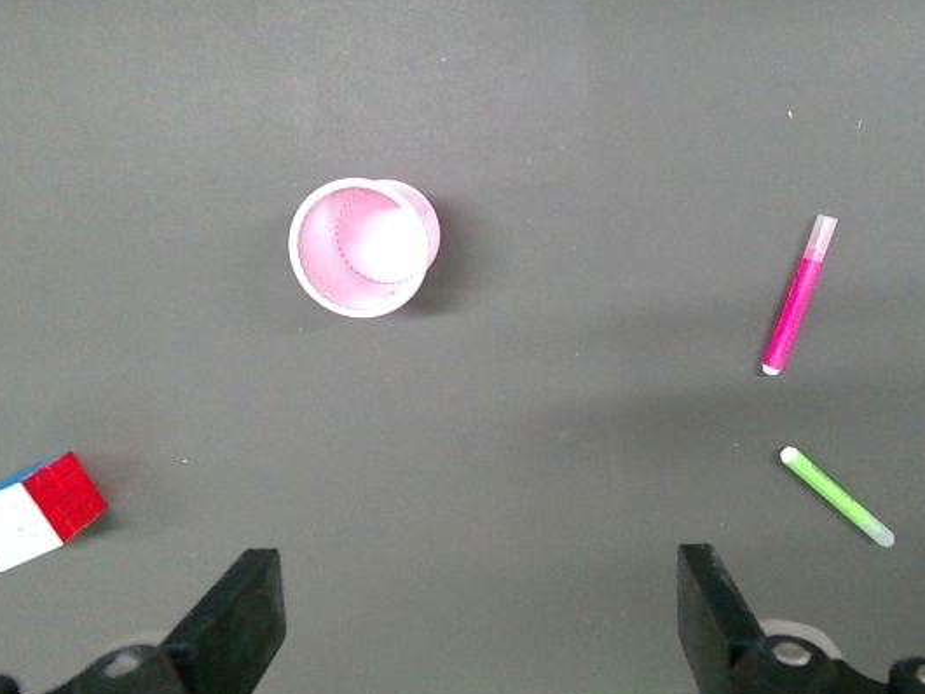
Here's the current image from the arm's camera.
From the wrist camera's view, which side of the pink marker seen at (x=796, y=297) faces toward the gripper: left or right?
Left.
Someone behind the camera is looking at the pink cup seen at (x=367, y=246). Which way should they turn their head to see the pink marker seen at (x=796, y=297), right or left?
Right.
